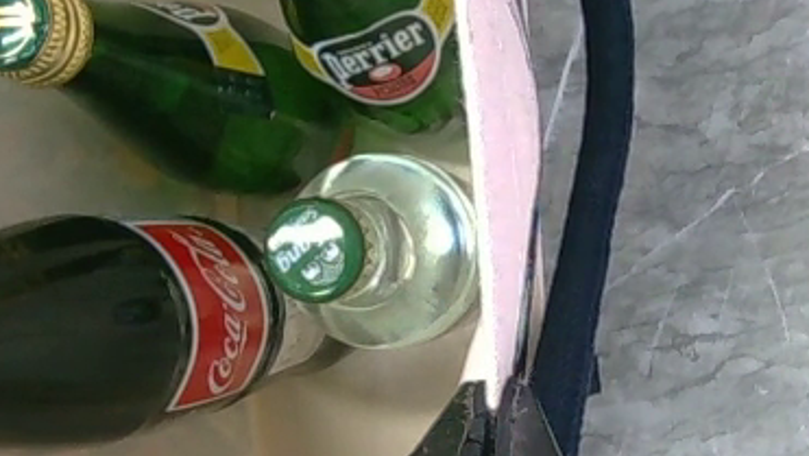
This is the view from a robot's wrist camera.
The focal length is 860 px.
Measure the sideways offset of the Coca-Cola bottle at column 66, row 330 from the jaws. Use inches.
left by 3.9 inches
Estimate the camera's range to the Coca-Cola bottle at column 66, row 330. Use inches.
approx. 7.6 inches
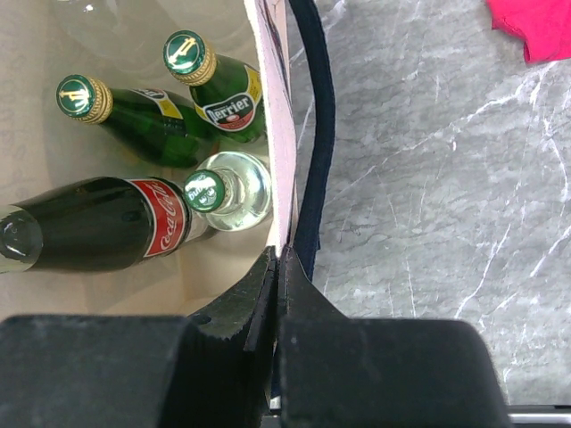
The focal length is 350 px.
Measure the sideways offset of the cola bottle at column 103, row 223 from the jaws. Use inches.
left by 3.9 inches
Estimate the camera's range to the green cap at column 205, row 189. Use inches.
approx. 8.6 inches
